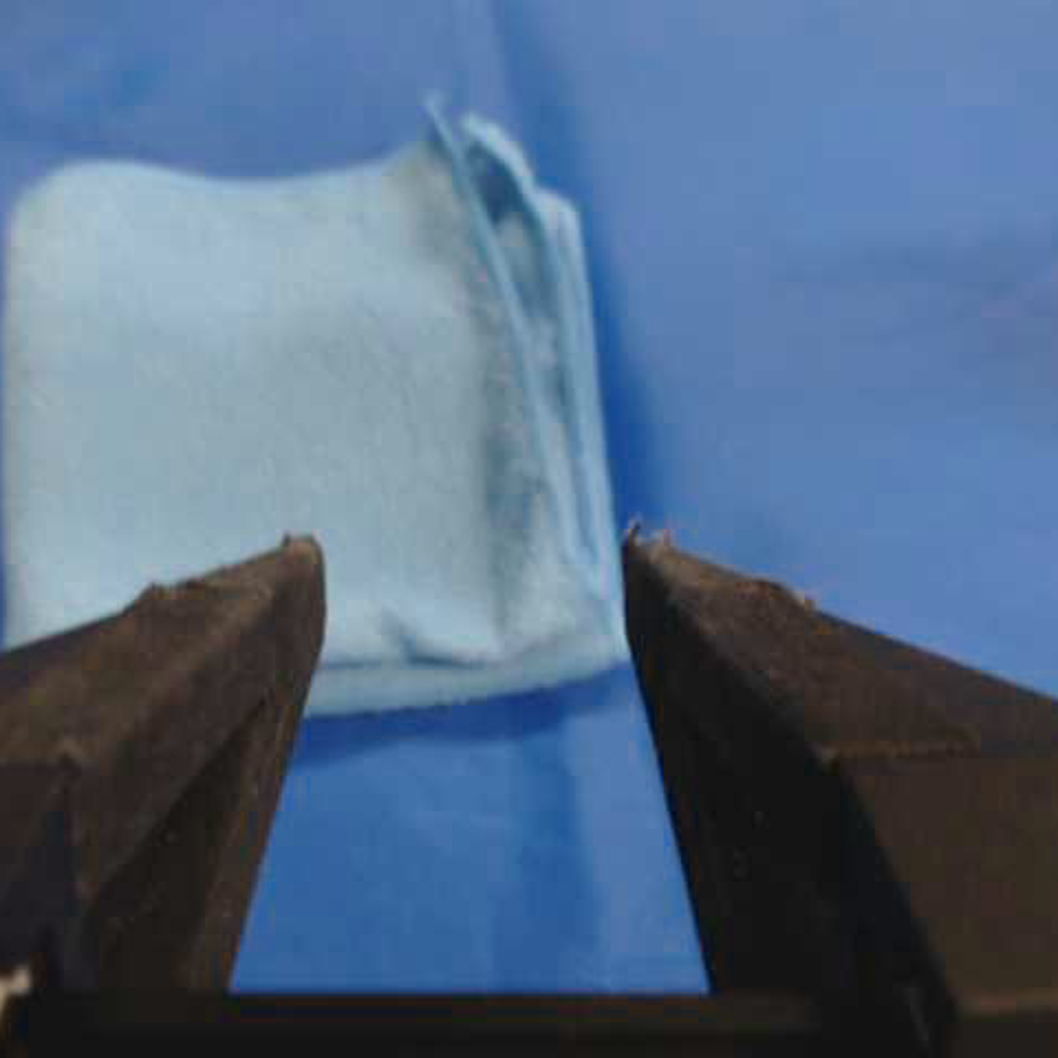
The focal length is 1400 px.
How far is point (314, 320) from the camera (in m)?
0.373
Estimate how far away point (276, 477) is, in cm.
35.0
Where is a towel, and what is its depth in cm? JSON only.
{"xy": [347, 353], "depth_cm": 36.7}
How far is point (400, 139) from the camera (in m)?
0.407
